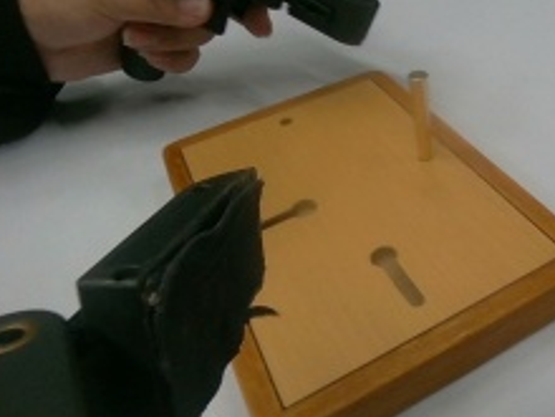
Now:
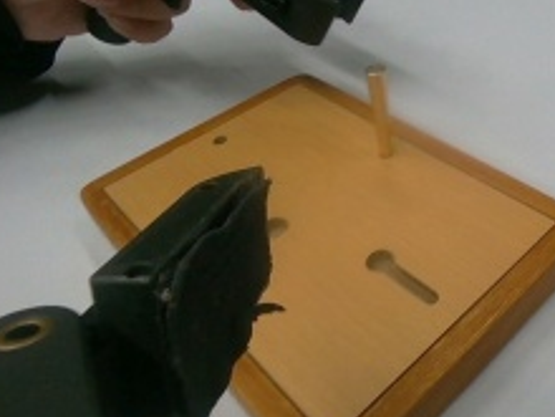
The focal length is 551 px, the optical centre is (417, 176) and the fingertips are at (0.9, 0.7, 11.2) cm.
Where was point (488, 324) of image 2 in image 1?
[461, 337]
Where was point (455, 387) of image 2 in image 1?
[432, 384]
